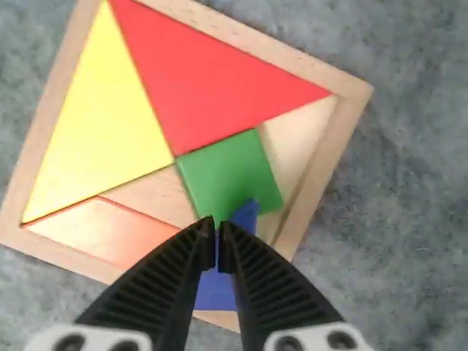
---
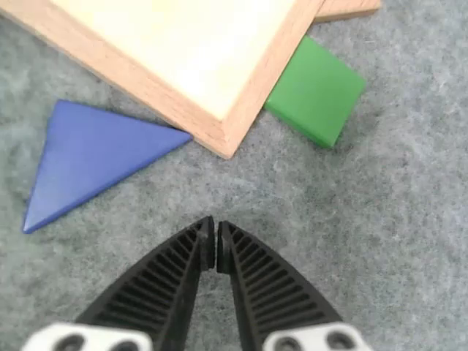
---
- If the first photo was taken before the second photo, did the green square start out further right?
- No.
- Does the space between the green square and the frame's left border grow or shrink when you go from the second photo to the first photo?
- Shrink.
